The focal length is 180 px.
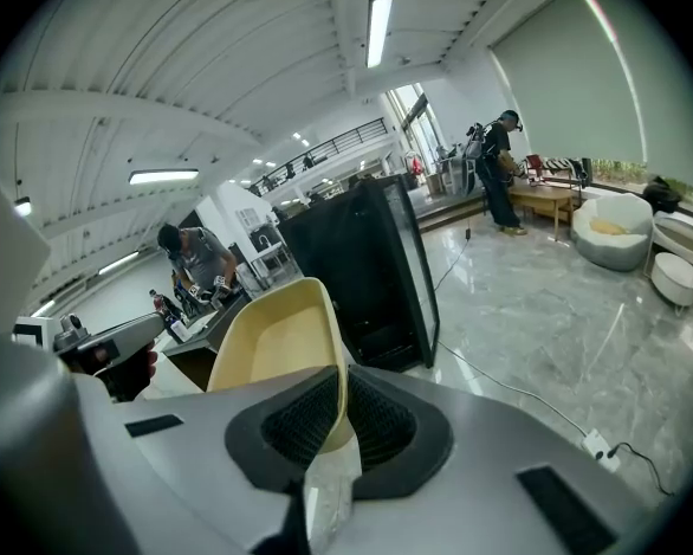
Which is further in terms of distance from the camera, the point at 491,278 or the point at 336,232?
the point at 491,278

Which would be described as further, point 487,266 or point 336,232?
point 487,266

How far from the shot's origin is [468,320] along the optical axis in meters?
1.14

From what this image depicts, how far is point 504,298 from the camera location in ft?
3.67

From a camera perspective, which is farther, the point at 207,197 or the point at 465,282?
the point at 207,197

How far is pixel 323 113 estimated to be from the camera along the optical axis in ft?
8.81

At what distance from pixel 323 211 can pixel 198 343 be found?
111.1 centimetres

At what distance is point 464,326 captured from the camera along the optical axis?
112.0 cm

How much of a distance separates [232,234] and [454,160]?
16.453 ft

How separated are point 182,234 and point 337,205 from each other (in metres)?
1.36

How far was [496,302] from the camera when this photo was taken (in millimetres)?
1136

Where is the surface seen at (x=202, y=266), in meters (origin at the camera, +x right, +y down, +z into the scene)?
(-1.233, -0.093, 1.289)

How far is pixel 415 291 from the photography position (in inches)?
29.68

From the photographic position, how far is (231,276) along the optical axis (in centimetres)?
144.3

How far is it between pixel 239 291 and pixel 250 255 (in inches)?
104.67

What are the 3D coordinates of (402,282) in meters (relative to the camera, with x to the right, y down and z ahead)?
(0.237, 0.020, 0.738)

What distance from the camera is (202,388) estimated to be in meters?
1.19

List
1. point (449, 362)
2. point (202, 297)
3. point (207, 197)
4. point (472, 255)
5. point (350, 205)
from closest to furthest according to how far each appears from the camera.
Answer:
point (350, 205) → point (449, 362) → point (202, 297) → point (472, 255) → point (207, 197)

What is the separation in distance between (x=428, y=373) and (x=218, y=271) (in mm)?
1779

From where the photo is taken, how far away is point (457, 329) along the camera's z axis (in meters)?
1.13

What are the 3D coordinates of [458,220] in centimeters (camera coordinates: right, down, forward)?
(202.9, -102.9, 287.8)

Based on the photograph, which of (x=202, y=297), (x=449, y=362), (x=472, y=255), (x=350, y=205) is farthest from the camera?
(x=472, y=255)

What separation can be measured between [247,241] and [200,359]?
3.09m
